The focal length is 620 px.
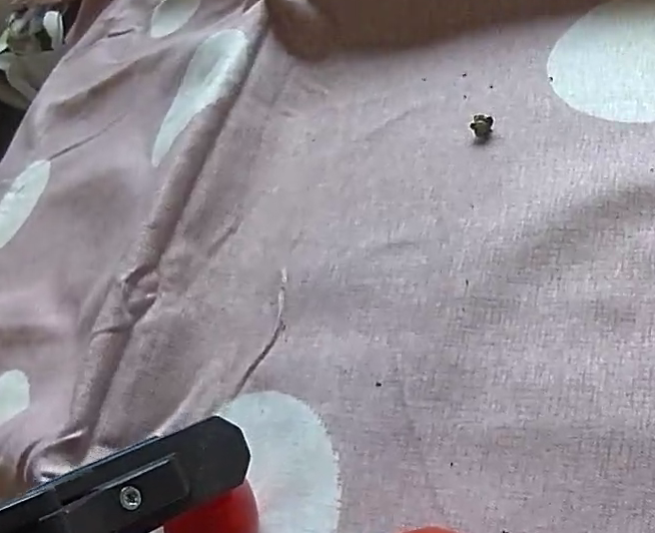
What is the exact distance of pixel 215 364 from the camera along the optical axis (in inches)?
7.87

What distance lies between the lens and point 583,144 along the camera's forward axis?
17.1 cm

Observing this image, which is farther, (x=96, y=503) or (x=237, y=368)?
(x=237, y=368)

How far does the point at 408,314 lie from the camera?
0.556ft

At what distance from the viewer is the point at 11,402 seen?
26.7 centimetres

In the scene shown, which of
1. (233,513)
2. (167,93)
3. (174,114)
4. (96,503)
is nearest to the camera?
(96,503)

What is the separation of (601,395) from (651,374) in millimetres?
13

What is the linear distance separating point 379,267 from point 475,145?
0.05 meters

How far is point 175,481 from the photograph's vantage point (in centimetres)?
12.6

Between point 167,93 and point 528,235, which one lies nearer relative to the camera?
point 528,235

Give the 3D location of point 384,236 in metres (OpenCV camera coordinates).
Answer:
(0.017, -0.009, 0.191)

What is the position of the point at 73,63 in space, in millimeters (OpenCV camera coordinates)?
(-218, -182, 480)

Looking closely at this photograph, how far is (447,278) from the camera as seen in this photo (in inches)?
6.61

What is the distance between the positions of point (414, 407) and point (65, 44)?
0.64m

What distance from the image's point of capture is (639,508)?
107mm

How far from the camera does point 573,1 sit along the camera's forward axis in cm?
20.9

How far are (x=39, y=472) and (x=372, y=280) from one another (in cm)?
11.6

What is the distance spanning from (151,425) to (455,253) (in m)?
0.11

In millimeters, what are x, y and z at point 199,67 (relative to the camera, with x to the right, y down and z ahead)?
(-62, -95, 278)

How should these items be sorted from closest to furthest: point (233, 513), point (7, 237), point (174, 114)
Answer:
point (233, 513) < point (174, 114) < point (7, 237)

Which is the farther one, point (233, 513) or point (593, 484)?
point (233, 513)

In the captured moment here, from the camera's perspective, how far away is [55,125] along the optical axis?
0.41 metres

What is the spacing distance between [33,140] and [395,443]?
0.40m
